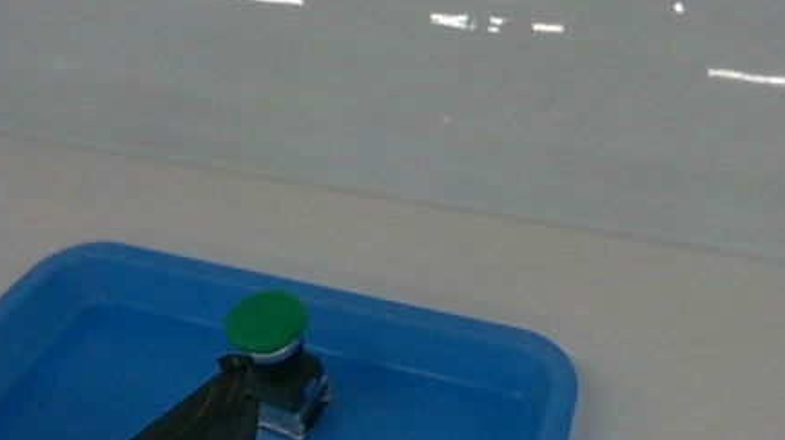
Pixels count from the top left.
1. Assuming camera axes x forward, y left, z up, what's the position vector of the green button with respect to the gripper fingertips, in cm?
24.2, 11.4, -2.1
